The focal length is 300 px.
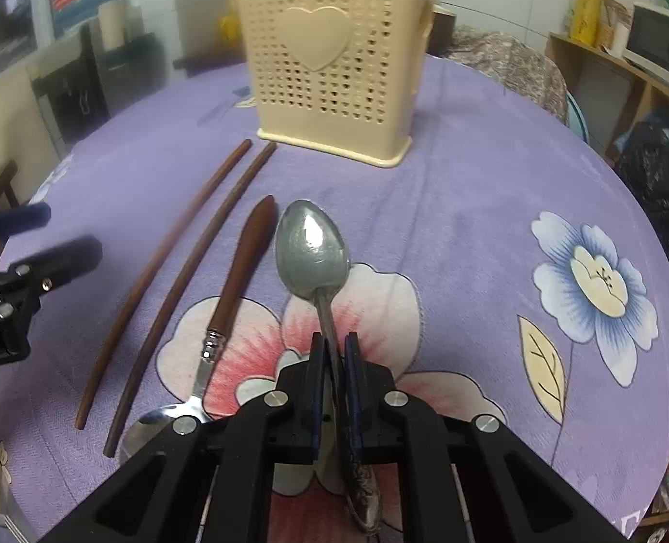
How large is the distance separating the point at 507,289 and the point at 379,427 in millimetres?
120

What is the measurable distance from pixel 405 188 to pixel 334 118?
0.245 ft

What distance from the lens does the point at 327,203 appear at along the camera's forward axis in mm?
188

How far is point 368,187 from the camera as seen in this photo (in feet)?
0.651

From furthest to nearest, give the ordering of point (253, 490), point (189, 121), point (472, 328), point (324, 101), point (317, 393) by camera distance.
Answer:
point (189, 121) > point (324, 101) > point (472, 328) > point (317, 393) > point (253, 490)

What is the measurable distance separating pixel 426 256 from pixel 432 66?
44.1 centimetres

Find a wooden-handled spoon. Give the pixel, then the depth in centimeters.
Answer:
[237, 283], 14.4 centimeters

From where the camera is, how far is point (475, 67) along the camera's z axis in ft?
1.807

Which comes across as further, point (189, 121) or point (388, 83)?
point (189, 121)

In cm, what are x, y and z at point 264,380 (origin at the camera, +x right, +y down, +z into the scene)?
(-3.0, 4.7, 12.1)

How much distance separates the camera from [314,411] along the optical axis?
0.075 metres

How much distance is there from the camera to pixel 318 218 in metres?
0.150

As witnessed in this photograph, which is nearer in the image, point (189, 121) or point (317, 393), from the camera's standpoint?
point (317, 393)

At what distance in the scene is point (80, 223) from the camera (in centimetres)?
18.1

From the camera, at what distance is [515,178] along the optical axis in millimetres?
214

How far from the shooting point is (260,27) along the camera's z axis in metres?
0.157

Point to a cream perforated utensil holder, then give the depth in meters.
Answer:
(334, 51), 0.156 meters

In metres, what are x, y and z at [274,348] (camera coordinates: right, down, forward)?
(-0.027, 0.035, 0.130)

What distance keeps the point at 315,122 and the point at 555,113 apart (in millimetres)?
786

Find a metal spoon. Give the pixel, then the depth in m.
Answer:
(312,254), 0.144 m
